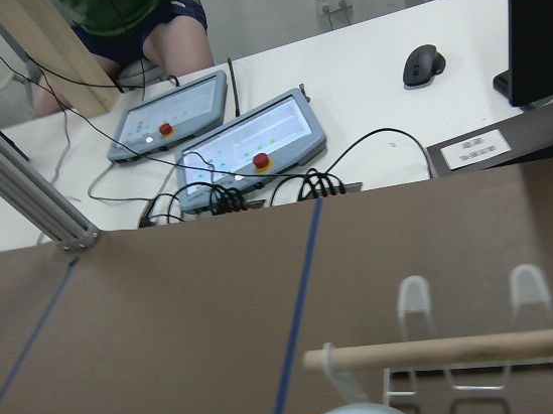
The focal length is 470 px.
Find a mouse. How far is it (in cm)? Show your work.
Position in the image: (424, 63)
Endpoints: (403, 79), (439, 53)
Apparent size = sqrt((439 - 403)^2 + (79 - 53)^2) = 44 px
Real size ≈ 8.3 cm
Depth = focal length * real size / apparent size = 470 * 8.3 / 44 = 88.7 cm
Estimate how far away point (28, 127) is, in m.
1.471
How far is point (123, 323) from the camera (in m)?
0.599
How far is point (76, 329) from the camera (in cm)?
62.2
